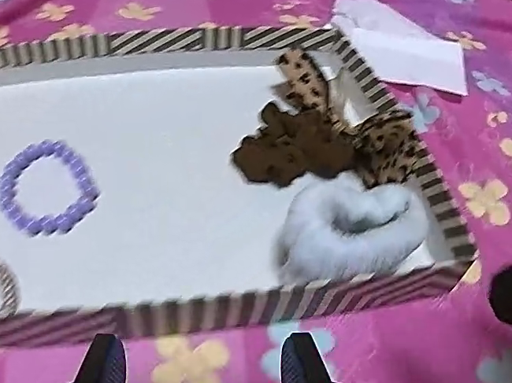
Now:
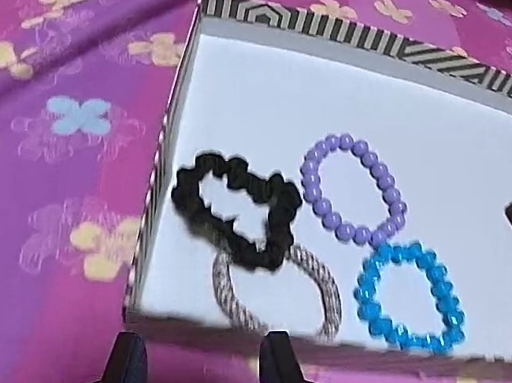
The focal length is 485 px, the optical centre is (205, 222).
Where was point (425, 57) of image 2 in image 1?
[134, 44]
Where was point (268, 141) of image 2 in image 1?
out of view
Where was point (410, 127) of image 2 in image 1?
[123, 113]
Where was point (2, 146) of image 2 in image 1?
out of view
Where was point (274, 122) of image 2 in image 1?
out of view
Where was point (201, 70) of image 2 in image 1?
out of view
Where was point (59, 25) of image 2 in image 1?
out of view
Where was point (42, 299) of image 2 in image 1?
out of view
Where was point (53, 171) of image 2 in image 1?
out of view
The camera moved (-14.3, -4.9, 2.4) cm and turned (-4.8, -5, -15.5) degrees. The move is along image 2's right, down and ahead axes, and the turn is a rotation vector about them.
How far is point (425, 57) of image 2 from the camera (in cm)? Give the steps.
In image 1: (134, 44)
Lens distortion: too large to triangulate
Estimated depth ≈ 31.4 cm
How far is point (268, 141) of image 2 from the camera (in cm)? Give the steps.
In image 1: out of view, so can't triangulate
Estimated depth ≈ 27.8 cm
